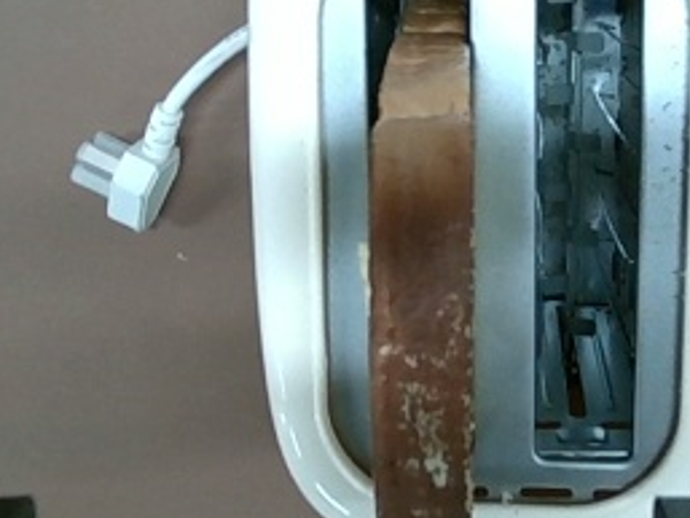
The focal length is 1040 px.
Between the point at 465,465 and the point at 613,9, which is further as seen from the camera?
the point at 613,9

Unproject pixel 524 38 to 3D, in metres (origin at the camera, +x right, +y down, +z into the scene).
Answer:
(0.043, -0.053, 0.245)

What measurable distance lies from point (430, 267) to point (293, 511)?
0.308 metres

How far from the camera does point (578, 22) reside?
26.0 cm

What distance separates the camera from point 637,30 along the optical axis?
244 millimetres

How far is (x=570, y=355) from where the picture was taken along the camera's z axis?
11.03 inches

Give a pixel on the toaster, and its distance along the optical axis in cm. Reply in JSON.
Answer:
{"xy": [506, 100], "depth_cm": 24.9}

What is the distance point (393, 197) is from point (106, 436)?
0.321 m

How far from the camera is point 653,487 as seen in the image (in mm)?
267

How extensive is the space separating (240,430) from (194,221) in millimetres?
93

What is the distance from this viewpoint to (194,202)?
0.435m

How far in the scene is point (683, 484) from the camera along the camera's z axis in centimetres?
26.6

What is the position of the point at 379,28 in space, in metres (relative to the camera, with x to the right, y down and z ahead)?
(0.009, -0.058, 0.256)

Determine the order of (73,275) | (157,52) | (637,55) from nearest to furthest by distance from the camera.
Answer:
(637,55)
(157,52)
(73,275)

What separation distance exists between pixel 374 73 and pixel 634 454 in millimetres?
118

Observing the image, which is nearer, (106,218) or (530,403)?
(530,403)

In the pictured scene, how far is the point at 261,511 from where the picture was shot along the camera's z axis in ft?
1.545

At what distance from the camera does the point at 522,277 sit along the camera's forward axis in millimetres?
261
